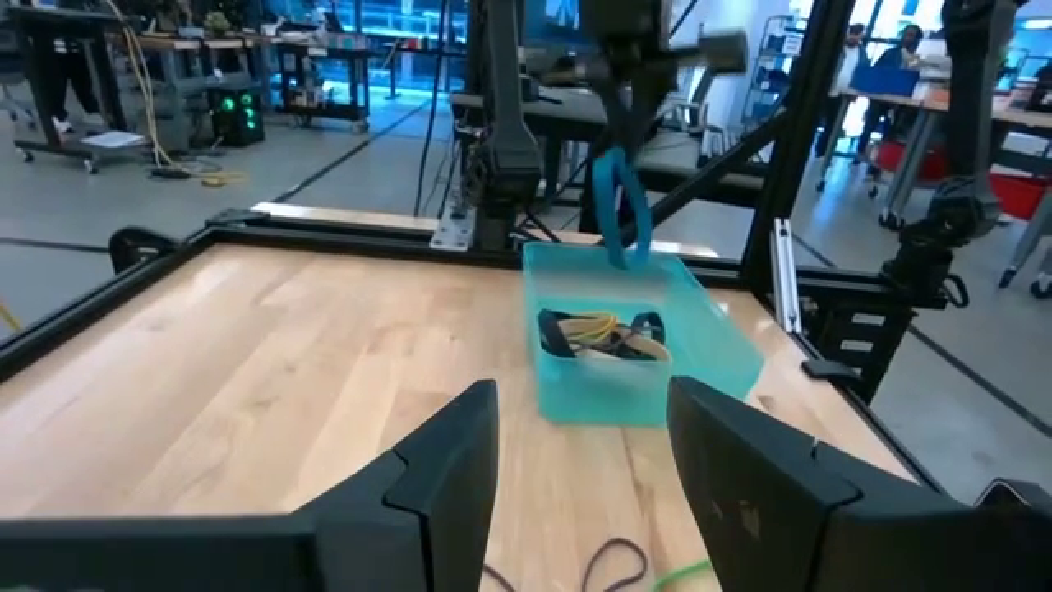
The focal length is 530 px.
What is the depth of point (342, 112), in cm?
540.8
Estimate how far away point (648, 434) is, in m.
0.433
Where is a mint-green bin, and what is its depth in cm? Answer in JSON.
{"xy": [594, 392], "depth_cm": 41.9}
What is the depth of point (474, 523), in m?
0.081
